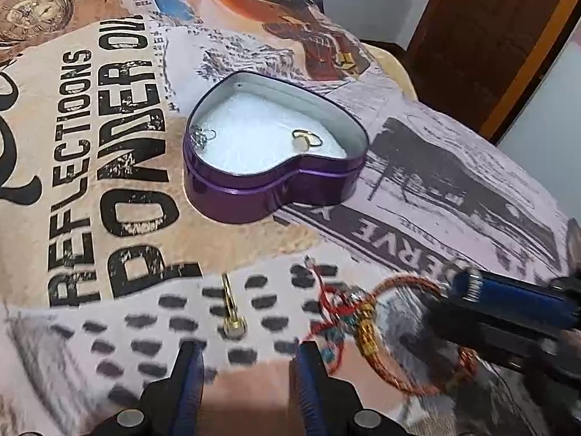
The breadth of the purple heart-shaped box is about 9.4 cm.
The camera is separated from the purple heart-shaped box by 17.5 cm.
